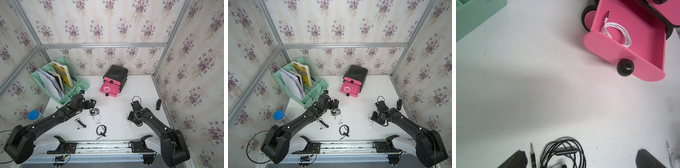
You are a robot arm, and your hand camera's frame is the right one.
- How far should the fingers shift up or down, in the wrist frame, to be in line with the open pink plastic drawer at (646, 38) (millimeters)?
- up by 63 mm
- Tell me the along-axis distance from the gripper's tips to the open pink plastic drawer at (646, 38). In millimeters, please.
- 240 mm
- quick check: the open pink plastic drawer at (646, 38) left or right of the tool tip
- right
